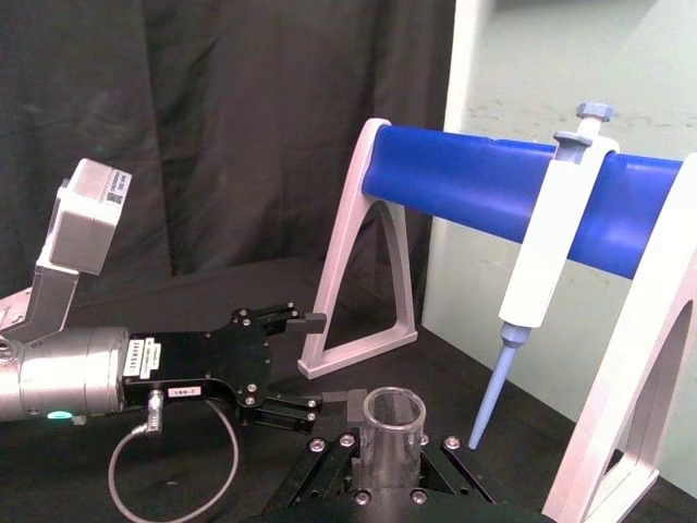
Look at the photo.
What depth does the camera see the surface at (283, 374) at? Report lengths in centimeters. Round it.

Around 50 centimeters

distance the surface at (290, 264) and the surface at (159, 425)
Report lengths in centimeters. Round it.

Around 54 centimeters

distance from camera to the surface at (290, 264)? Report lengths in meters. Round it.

Around 0.80 meters

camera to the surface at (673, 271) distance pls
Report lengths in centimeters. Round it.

Around 22 centimeters

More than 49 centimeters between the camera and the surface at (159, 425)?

No

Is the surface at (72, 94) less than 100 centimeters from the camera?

Yes

